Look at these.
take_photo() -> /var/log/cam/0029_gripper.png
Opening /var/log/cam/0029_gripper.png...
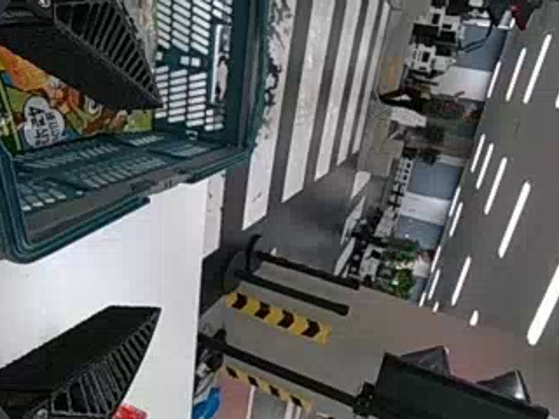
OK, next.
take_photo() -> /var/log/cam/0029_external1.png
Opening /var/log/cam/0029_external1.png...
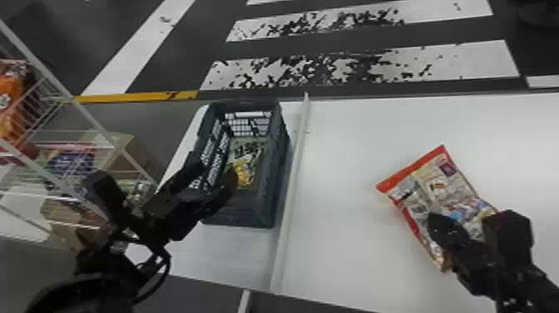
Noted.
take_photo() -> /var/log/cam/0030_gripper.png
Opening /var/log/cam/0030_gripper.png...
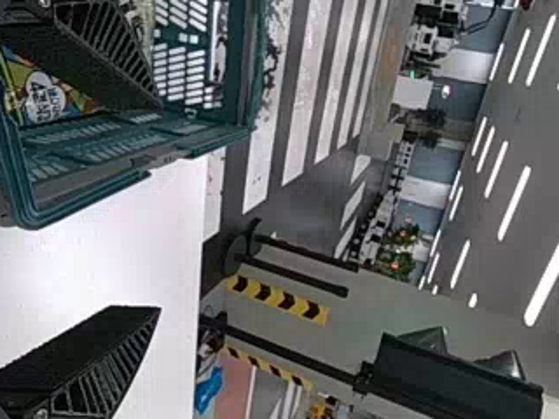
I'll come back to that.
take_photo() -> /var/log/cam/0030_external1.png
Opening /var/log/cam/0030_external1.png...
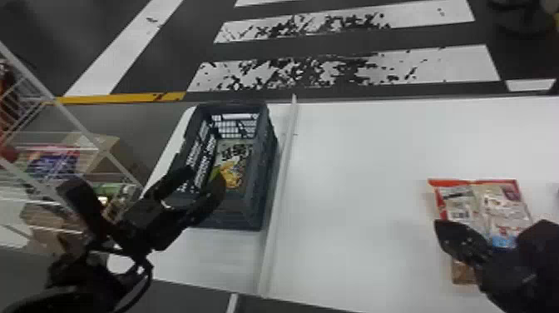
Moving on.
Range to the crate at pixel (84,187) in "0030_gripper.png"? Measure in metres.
Somewhere near 0.26 m.
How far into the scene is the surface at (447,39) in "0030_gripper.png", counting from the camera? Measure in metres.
Maybe 8.54 m.
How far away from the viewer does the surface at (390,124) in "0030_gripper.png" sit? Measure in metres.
7.97 m or so.
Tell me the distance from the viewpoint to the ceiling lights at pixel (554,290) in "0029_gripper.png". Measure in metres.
The ceiling lights at pixel (554,290) in "0029_gripper.png" sits about 3.65 m away.
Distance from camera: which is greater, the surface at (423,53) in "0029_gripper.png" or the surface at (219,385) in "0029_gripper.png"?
The surface at (423,53) in "0029_gripper.png" is the farther one.
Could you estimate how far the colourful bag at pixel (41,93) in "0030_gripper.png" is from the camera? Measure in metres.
Roughly 0.33 m.
